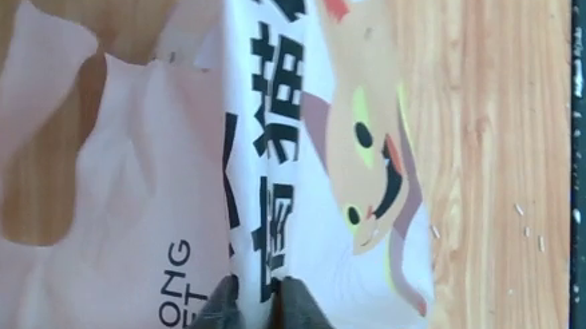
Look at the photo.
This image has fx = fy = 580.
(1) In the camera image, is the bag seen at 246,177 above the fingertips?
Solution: yes
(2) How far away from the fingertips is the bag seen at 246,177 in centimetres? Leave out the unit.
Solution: 4.5
